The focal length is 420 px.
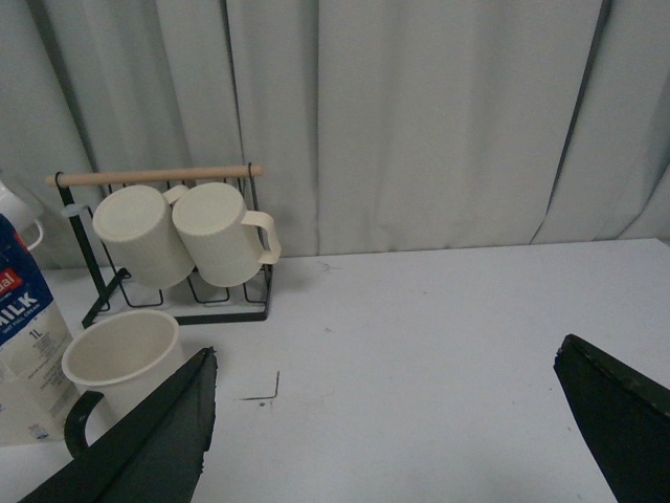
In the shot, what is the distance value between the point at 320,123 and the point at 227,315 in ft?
0.884

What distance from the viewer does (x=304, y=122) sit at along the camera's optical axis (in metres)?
0.522

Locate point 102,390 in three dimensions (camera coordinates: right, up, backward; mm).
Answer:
(-187, -107, -332)

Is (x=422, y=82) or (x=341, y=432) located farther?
(x=422, y=82)

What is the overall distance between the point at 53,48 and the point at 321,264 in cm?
43.2

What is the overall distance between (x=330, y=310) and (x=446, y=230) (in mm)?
234

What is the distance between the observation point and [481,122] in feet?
1.776

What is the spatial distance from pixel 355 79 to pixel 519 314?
1.182 feet

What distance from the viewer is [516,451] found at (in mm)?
372

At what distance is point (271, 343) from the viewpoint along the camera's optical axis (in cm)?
50.0

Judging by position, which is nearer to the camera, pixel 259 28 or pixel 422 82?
pixel 259 28

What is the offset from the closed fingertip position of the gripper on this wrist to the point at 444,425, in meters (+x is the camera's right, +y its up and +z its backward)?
(0.096, -0.139, -0.296)

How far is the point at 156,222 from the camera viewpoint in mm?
422

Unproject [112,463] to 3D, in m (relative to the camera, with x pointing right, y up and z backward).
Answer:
(-0.035, -0.032, -0.065)

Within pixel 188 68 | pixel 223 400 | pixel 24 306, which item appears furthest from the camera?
pixel 188 68

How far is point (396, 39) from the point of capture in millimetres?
473

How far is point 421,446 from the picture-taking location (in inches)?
14.85

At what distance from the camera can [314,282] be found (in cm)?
60.8

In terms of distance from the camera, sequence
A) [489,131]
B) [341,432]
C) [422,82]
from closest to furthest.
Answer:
[341,432] → [422,82] → [489,131]

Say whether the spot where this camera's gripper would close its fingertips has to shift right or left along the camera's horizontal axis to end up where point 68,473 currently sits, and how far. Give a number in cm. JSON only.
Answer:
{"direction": "left", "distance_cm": 4.9}

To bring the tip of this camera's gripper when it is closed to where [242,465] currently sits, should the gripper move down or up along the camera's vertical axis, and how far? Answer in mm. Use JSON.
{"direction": "down", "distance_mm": 161}

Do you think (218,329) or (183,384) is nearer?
(183,384)

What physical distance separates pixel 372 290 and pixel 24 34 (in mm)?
504

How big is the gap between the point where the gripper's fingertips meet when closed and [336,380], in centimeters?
36.5

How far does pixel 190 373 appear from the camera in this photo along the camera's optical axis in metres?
0.086

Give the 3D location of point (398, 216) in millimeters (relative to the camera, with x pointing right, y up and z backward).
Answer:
(94, 60, -625)

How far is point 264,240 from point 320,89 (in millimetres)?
204
